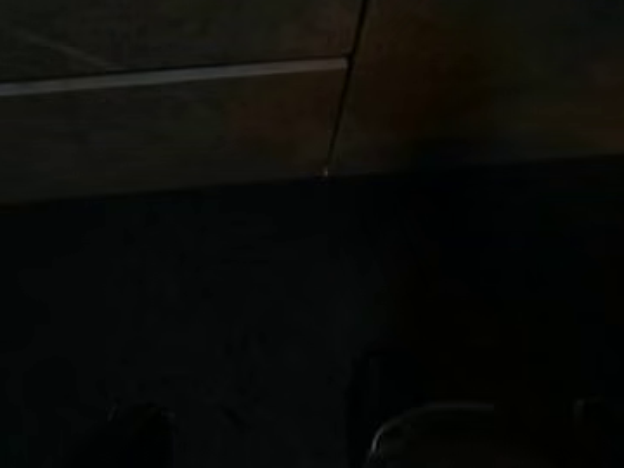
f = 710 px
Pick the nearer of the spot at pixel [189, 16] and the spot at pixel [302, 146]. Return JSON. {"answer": "spot at pixel [189, 16]"}
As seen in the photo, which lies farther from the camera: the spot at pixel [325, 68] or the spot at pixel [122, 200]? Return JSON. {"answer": "spot at pixel [122, 200]"}
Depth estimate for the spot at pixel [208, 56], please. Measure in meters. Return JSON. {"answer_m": 0.277}
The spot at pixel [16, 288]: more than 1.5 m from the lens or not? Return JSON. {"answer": false}
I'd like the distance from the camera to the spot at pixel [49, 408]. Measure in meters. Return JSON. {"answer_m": 0.601}
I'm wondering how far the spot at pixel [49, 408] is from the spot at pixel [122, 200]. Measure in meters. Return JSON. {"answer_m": 0.190}
